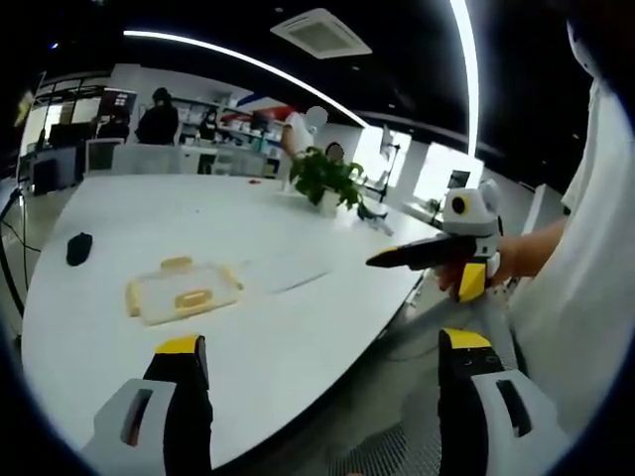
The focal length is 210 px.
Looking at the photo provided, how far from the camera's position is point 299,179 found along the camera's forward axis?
960 mm

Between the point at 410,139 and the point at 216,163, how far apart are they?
4.717 m

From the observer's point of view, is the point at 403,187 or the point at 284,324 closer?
the point at 284,324

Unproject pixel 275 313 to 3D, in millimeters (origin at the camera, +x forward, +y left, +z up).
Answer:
(315, 75, -120)

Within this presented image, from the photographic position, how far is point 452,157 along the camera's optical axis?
434.6 centimetres

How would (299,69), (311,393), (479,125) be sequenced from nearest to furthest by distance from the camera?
(311,393)
(479,125)
(299,69)

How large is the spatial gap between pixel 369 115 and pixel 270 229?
5.465 metres

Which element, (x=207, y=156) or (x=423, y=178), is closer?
(x=207, y=156)

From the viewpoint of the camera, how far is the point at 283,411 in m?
0.170

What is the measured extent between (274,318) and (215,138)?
4.492 m

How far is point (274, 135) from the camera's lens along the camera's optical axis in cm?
473.1

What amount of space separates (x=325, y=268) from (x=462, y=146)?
5.637m

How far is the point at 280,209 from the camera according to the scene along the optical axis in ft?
2.724

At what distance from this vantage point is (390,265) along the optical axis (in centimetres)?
27.1

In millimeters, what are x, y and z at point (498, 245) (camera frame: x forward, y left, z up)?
(208, -235, -9)

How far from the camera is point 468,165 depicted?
4.176 m

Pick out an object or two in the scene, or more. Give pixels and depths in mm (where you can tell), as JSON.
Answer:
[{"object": "clear plastic container", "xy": [185, 290]}, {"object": "potted plant", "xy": [326, 179], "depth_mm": 892}]

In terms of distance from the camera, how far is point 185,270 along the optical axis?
1.049 ft
